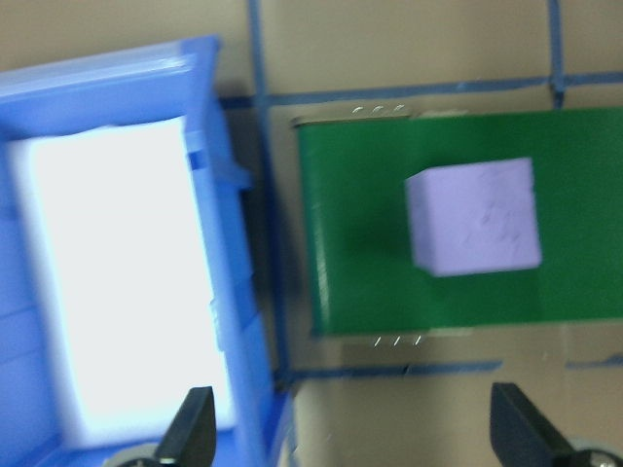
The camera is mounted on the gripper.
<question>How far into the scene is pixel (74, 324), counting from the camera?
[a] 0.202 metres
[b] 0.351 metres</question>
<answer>[b] 0.351 metres</answer>
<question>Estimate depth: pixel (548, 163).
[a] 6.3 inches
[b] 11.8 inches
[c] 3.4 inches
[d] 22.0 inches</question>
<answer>[b] 11.8 inches</answer>
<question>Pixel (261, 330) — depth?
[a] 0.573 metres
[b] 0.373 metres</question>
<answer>[b] 0.373 metres</answer>
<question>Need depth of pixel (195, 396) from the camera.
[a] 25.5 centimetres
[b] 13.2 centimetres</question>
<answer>[b] 13.2 centimetres</answer>
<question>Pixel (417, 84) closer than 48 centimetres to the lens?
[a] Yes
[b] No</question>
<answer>[a] Yes</answer>
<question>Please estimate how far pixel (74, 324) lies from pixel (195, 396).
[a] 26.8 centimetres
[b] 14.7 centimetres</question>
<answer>[a] 26.8 centimetres</answer>
